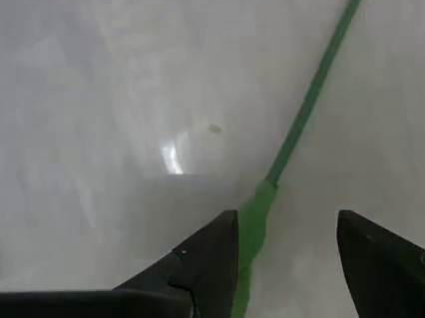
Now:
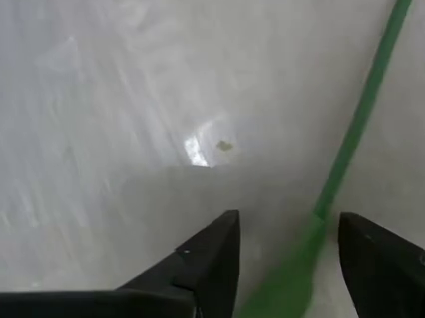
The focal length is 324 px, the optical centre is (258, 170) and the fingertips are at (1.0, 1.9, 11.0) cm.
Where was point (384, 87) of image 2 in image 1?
[334, 81]
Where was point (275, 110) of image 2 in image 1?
[251, 113]
